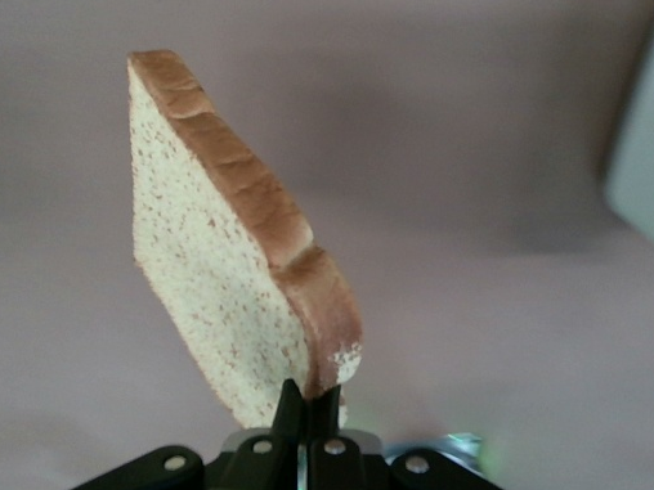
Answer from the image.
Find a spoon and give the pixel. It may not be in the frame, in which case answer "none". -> none
Find the distance between the point at column 610, row 50 and the camera. Round it. -> About 0.39 meters
Looking at this photo, what's the depth of the point at column 299, row 148? Round it. -> About 0.40 meters
